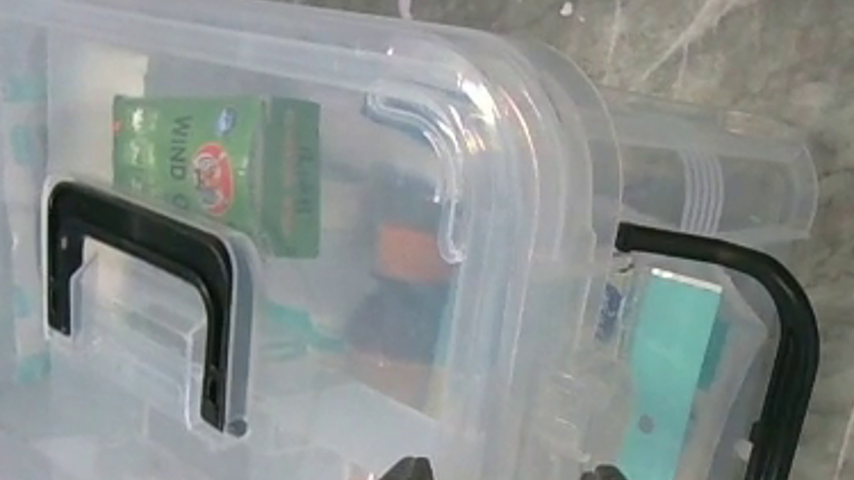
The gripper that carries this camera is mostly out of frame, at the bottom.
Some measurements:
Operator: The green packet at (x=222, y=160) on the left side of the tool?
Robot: Yes
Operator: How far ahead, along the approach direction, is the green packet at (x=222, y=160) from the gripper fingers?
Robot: 6.7 centimeters
